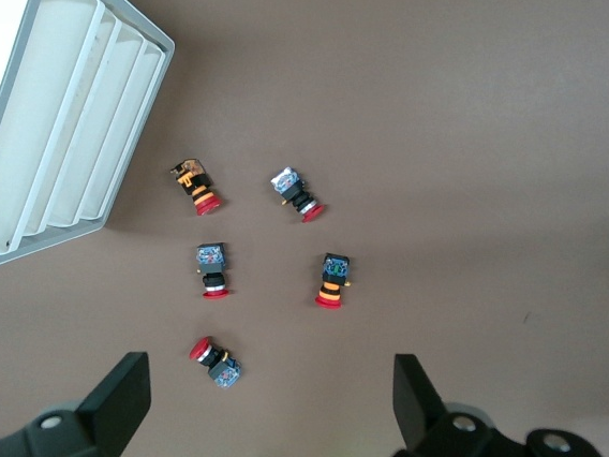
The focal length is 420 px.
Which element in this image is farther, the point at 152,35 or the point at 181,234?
the point at 181,234

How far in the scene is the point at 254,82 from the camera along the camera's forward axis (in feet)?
1.888

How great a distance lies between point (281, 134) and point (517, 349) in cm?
48.4

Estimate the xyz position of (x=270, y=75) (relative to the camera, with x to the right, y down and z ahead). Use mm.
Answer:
(-47, -213, 574)

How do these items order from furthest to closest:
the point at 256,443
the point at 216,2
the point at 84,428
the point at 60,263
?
the point at 256,443 > the point at 60,263 > the point at 216,2 > the point at 84,428

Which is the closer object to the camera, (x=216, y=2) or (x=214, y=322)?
(x=216, y=2)

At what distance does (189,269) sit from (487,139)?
18.60 inches

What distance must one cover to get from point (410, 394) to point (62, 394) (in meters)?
0.706

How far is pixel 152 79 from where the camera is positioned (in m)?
0.551

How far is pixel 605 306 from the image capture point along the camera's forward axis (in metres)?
0.633

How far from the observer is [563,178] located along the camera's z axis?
23.64 inches

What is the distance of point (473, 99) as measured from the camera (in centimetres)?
58.1

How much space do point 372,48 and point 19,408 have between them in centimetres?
77.4

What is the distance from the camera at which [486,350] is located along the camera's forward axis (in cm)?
64.4

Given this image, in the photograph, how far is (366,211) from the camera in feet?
1.991

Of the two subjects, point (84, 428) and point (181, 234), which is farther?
point (181, 234)

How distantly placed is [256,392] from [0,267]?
43.6 cm

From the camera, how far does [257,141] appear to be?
58.9 centimetres

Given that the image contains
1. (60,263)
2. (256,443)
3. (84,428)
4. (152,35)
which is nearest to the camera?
(84,428)

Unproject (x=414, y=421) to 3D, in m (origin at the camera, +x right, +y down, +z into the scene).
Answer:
(0.032, 0.057, 0.124)

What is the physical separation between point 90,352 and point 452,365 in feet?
1.852

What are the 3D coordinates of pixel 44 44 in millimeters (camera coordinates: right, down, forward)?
(-211, -149, 327)

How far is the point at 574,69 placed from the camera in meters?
0.575
